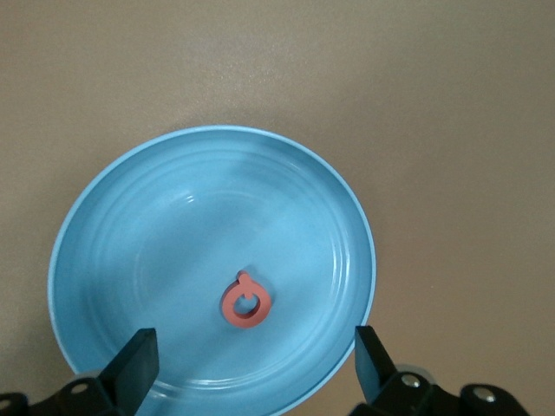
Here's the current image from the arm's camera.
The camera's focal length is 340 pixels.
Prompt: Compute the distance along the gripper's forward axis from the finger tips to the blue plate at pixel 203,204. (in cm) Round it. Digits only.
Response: 6

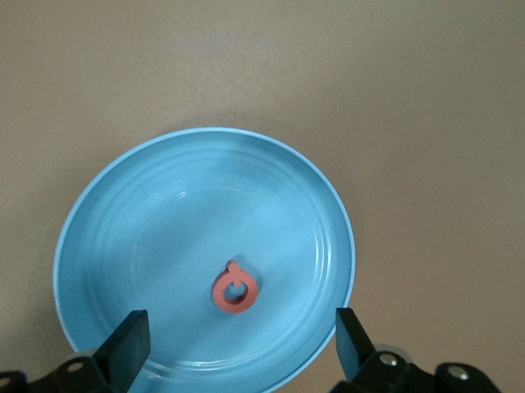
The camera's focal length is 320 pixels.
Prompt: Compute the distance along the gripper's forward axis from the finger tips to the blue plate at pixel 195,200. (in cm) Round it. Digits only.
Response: 6

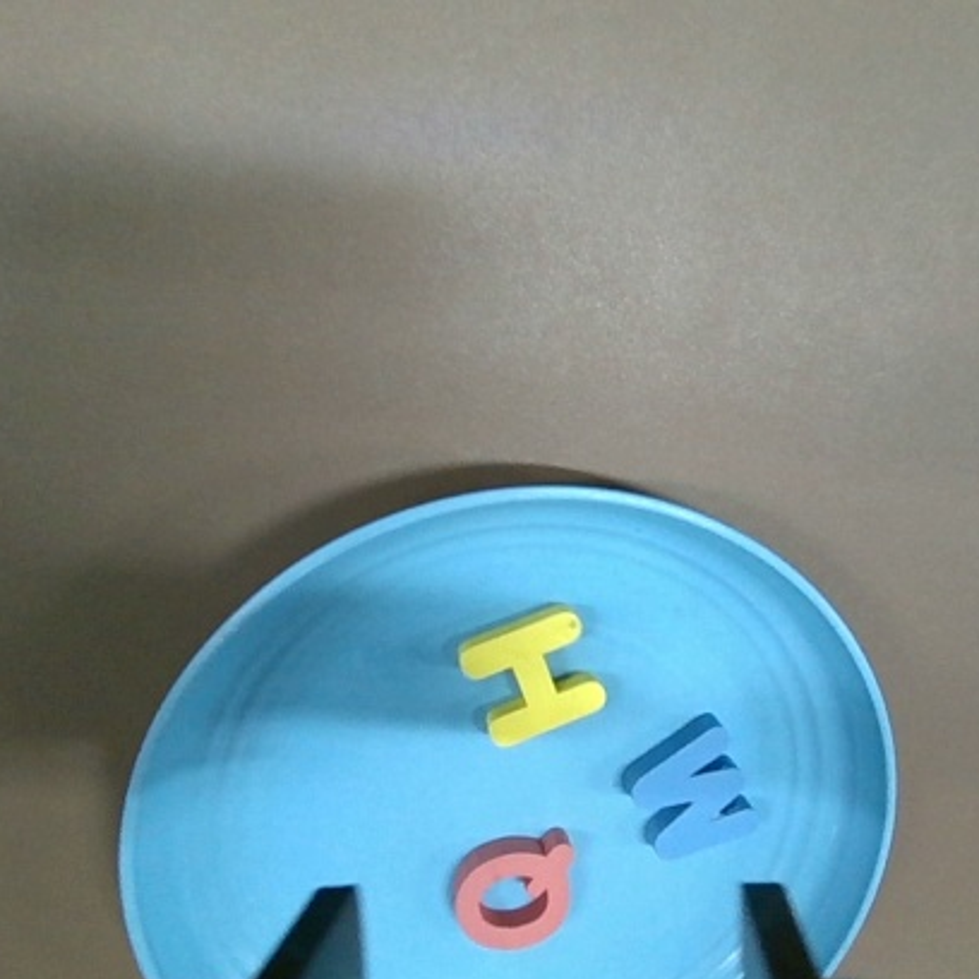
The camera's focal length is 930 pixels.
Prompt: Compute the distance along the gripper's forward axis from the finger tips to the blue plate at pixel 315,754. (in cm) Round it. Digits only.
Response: 8

